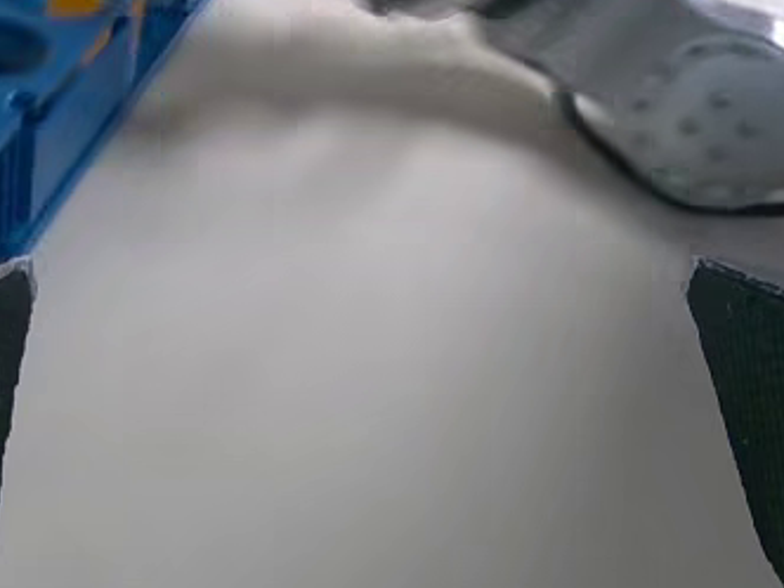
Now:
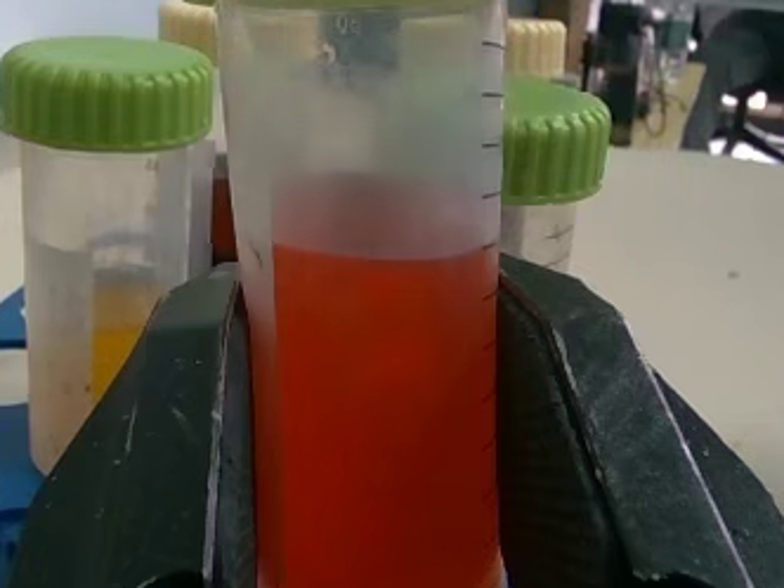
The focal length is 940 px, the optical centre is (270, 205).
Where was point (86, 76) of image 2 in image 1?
out of view
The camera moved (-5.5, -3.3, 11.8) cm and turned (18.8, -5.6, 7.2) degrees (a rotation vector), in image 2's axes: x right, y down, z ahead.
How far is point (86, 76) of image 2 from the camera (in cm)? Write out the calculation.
Same point in image 1: out of view, so can't triangulate
Depth by eye ≈ 14.3 cm
